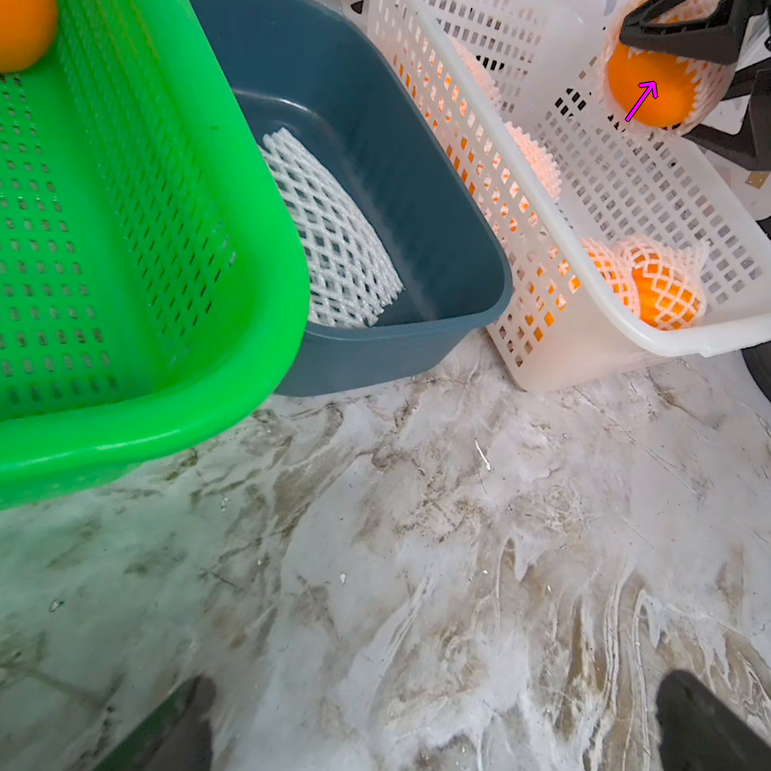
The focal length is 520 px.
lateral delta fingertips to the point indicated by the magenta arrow Right: 13.4 centimeters
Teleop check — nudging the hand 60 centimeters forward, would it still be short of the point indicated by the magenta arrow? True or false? False
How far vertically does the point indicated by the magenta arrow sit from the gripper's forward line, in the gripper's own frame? Up: 11.2 centimeters
